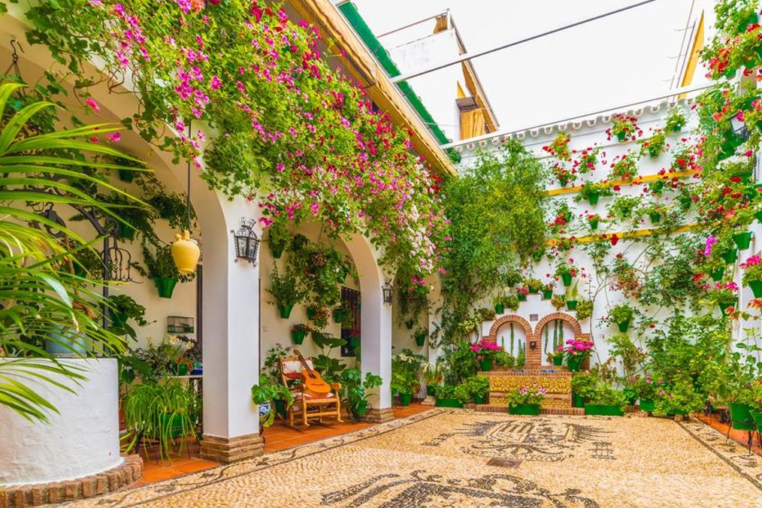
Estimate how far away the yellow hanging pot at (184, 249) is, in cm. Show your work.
Opposite edges: (185, 230), (185, 274)
Actual size ≈ 34.1 cm
Apparent size = 274 - 230 = 44 px
Focal length ≈ 470 px
Depth = focal length * actual size / apparent size = 470 * 34.1 / 44 = 364.2 cm
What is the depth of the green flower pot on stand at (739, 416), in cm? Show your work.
Opposite edges: (741, 402), (741, 430)
Actual size ≈ 28.5 cm
Apparent size = 430 - 402 = 28 px
Depth = focal length * actual size / apparent size = 470 * 28.5 / 28 = 478.4 cm
